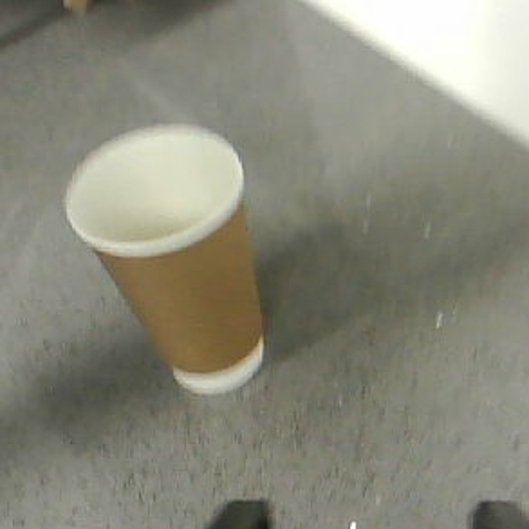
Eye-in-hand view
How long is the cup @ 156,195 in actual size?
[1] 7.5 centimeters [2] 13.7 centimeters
2
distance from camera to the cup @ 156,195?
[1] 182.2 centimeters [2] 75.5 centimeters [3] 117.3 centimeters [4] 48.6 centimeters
4
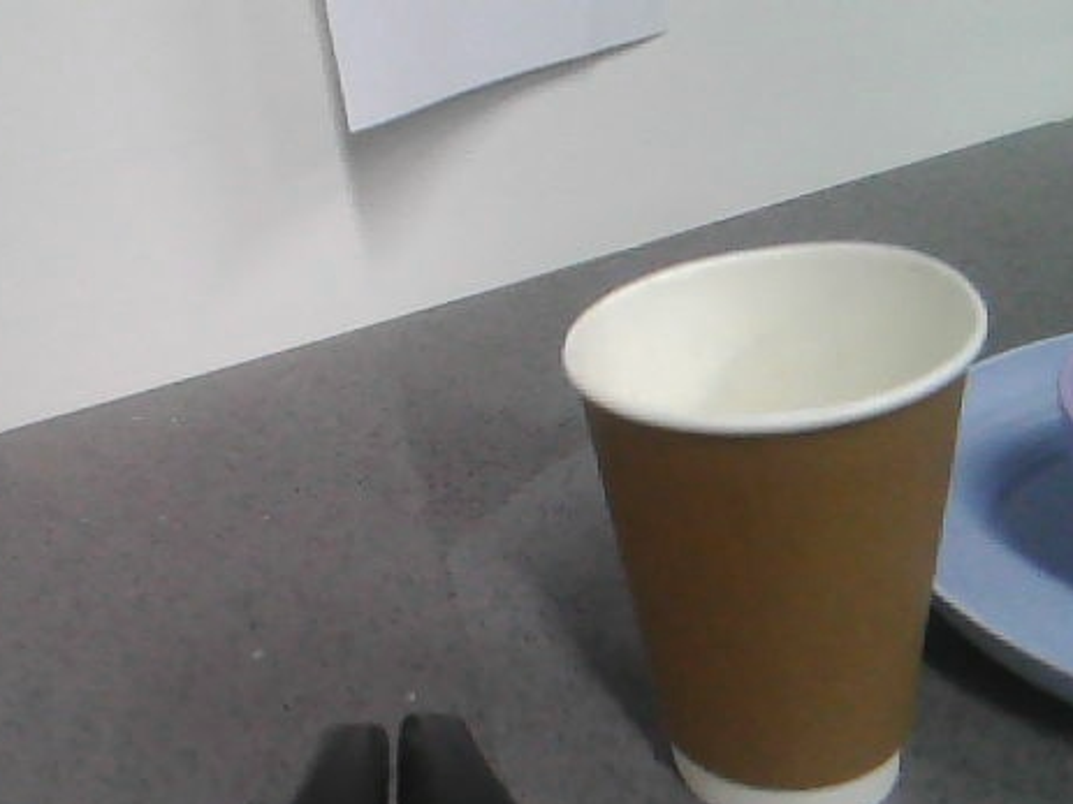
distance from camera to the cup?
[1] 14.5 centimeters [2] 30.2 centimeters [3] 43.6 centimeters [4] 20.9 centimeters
2
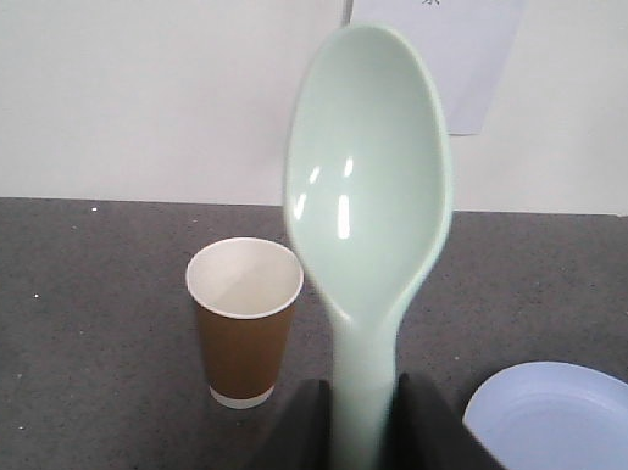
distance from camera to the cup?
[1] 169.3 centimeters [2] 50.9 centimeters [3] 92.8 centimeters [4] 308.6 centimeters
2
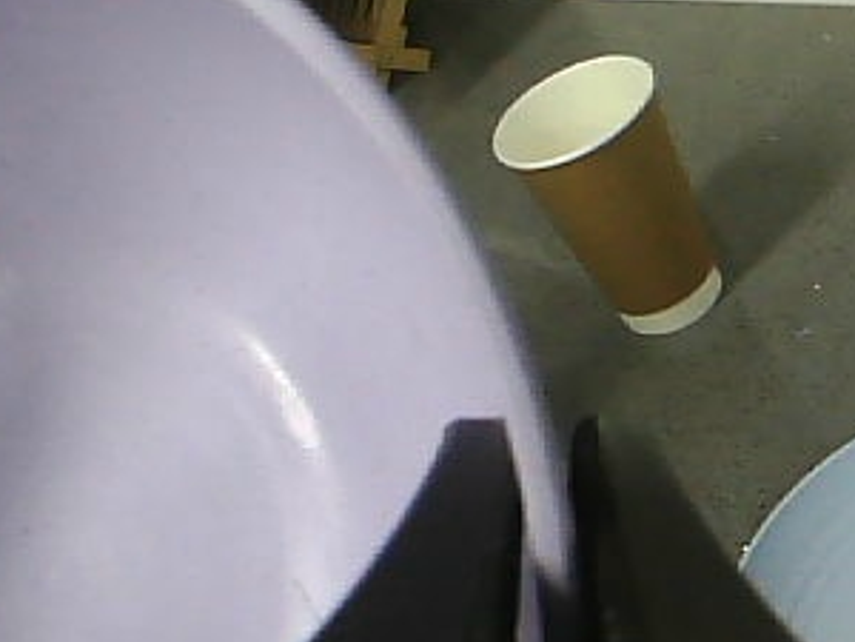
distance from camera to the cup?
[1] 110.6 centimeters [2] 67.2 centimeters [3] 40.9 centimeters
2
